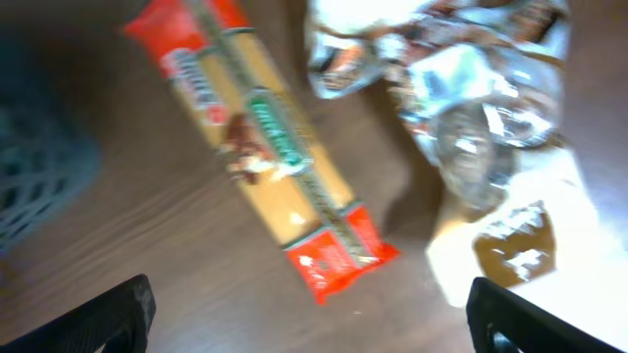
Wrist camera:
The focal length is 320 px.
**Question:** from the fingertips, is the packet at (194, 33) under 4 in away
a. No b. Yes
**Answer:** a. No

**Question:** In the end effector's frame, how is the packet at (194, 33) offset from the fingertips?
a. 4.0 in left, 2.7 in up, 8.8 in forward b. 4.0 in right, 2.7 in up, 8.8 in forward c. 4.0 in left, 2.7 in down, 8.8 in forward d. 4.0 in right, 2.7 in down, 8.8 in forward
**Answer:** a. 4.0 in left, 2.7 in up, 8.8 in forward

